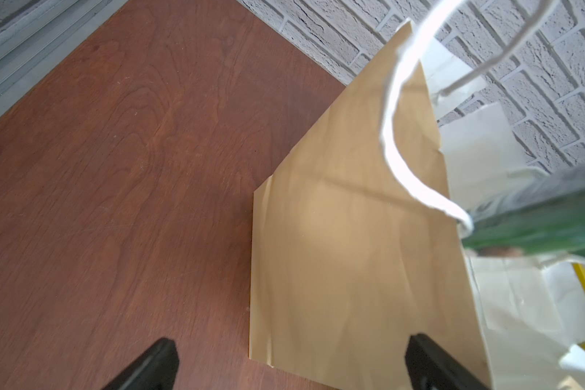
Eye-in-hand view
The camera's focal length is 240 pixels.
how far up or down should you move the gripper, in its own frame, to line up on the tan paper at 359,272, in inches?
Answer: down: 1.0 inches
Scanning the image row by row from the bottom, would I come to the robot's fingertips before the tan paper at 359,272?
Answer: yes
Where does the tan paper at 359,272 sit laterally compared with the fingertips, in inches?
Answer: right: 1.7 inches
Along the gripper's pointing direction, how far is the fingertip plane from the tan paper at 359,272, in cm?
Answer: 6.5 centimeters
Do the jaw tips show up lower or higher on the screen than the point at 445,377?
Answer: higher
